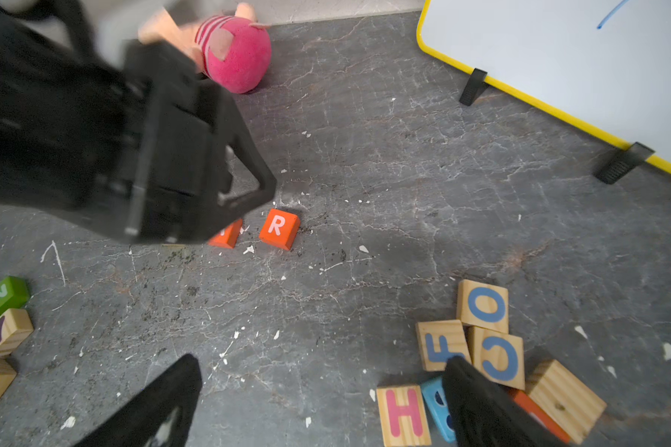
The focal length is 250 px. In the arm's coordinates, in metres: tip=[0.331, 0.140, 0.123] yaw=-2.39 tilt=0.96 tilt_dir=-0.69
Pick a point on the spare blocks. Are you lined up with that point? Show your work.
Spare blocks: pixel (484, 308)
Going straight down, the gripper lands at: (351, 365)
Gap right in the image ≈ 0.099 m
Gap up in the image ≈ 0.035 m
Image right, in the arm's axes = (cos(yaw), sin(yaw)) = (cos(-2.39), sin(-2.39)) = (-0.731, -0.683)
Image up, in the arm's axes = (-sin(yaw), cos(yaw)) = (0.683, -0.731)
Move = gap right * image right + gap up * image up = 0.099 * (-0.731, -0.683) + 0.035 * (0.683, -0.731) = (-0.048, -0.093) m
New position = tip + move = (0.331, 0.140) + (-0.048, -0.093) = (0.283, 0.047) m
Distance to move = sqrt((-0.048)^2 + (-0.093)^2) = 0.105 m
Lined up (within 0.02 m)? 0.105 >= 0.02, so no
